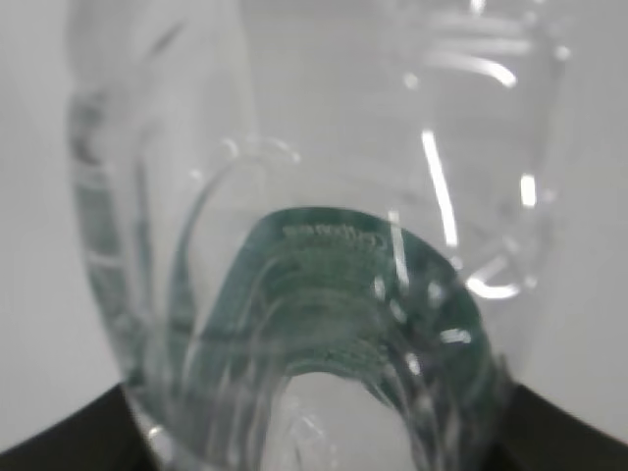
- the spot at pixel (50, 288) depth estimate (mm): 297
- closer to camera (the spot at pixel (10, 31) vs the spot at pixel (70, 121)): spot at pixel (10, 31)
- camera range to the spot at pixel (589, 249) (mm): 299
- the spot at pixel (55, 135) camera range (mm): 311
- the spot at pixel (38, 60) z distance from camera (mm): 298
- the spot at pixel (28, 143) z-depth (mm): 285
